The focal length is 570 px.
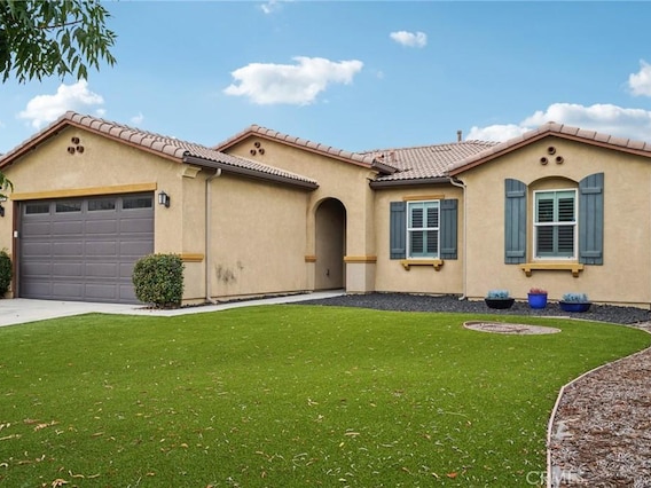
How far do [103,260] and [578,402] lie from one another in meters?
12.5

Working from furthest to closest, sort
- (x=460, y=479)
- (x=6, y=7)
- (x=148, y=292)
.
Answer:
(x=148, y=292) > (x=460, y=479) > (x=6, y=7)

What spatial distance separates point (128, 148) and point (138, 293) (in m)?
3.71

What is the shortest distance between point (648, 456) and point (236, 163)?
12.6 meters

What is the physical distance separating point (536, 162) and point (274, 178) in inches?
270

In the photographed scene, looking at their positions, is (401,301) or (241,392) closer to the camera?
(241,392)

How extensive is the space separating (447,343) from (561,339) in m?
1.76

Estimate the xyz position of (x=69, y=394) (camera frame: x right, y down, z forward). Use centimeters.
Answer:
(-255, 150, 572)

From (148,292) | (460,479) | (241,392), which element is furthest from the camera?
(148,292)

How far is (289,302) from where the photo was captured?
14021 millimetres

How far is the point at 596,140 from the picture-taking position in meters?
12.9

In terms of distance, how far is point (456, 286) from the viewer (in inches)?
611

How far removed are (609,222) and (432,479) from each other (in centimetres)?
1148

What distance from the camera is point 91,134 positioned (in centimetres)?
1466

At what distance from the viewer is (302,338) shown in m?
8.67

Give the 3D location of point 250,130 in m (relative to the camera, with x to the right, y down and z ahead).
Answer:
(-2.50, -3.80, 18.96)

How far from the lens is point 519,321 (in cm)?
1050

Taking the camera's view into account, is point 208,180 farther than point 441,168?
No

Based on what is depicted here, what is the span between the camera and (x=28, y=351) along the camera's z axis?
8.08 metres

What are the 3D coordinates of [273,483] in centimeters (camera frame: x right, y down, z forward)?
(-32, 146, 345)

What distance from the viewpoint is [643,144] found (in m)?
12.5

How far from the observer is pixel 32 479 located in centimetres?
368
